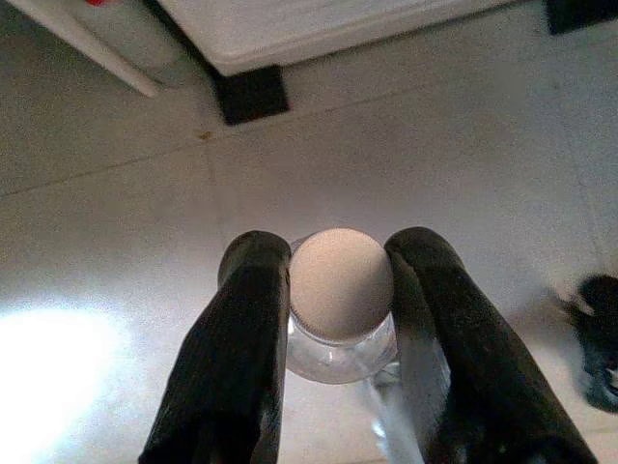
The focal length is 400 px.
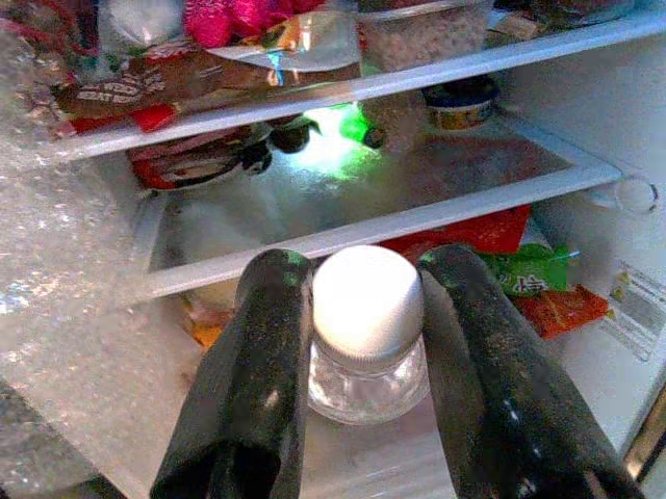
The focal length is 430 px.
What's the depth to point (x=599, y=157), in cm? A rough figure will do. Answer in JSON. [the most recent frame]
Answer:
{"result_cm": 47}
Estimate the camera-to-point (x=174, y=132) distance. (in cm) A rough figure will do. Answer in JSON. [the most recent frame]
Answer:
{"result_cm": 32}
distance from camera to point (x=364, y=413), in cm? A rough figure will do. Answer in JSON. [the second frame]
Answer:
{"result_cm": 11}
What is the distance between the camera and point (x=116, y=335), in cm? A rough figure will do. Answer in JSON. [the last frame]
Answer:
{"result_cm": 29}
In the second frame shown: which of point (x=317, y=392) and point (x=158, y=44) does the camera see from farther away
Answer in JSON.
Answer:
{"result": "point (x=158, y=44)"}
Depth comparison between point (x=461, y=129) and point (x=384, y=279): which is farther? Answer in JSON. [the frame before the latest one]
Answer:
{"result": "point (x=461, y=129)"}
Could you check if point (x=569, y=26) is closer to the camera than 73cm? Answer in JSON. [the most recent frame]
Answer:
{"result": true}
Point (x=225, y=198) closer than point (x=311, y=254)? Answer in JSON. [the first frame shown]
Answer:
{"result": false}
